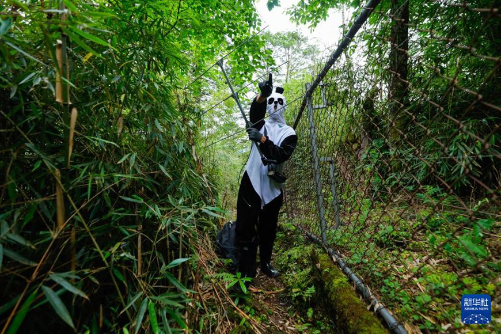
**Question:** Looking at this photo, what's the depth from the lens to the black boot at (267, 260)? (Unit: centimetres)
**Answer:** 229.1 cm.

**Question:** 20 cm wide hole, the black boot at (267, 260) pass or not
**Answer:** Yes.

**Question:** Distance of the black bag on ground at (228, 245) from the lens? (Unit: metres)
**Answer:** 2.115 m.

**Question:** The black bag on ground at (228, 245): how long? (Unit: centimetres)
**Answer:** 42.9 cm.

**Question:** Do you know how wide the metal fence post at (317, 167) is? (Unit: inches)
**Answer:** 2.1 in.

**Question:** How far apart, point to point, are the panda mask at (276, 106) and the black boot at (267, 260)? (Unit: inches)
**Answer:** 57.1 in.

